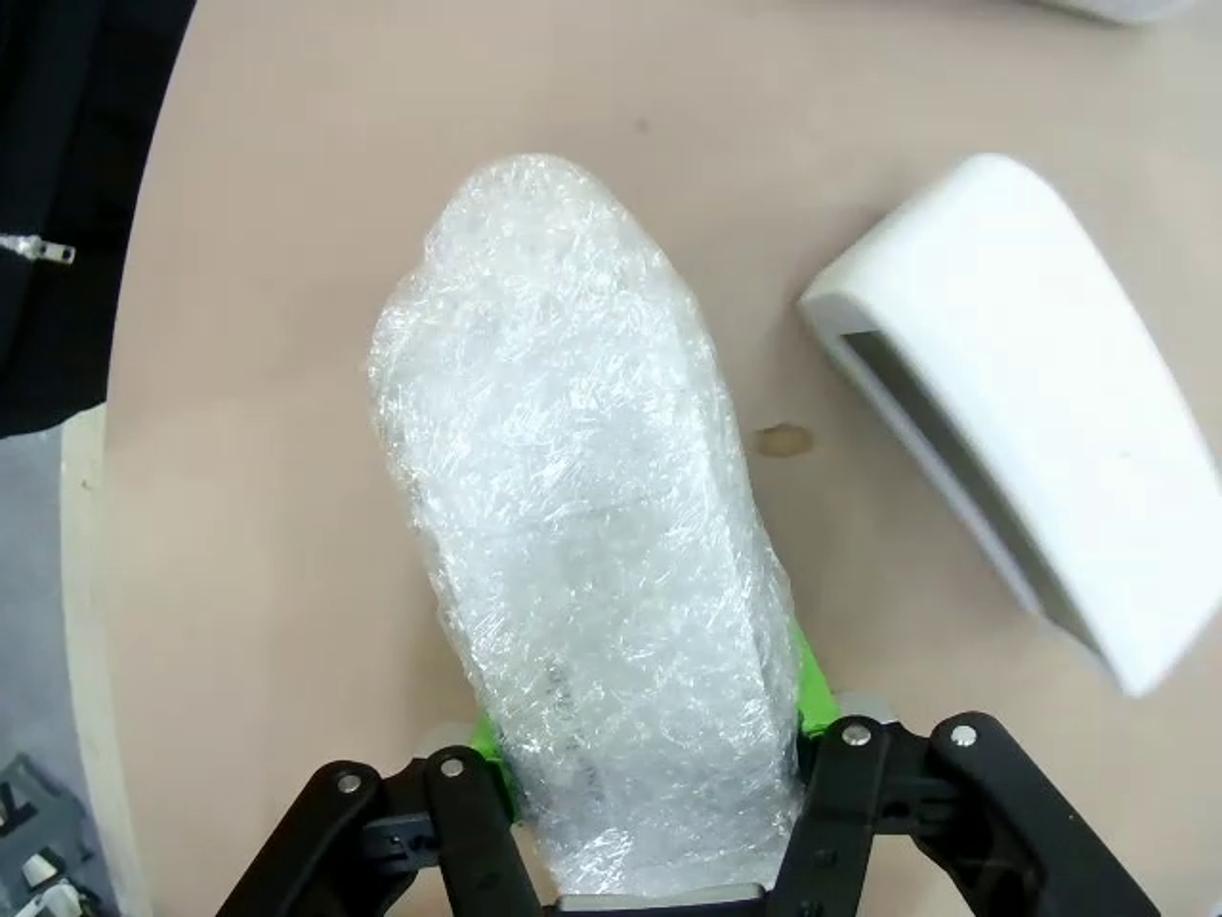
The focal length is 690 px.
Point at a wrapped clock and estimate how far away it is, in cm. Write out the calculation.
Location: (585, 499)
Endpoints: (436, 590), (749, 486)
Size in the image = sqrt((749 - 436)**2 + (590 - 486)**2) = 330 px
Actual size ~ 5.1 cm
Depth = focal length * actual size / size in the image = 690 * 5.1 / 330 = 10.7 cm
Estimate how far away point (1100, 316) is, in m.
0.113
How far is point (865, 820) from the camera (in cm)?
8.2
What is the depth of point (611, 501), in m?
0.098
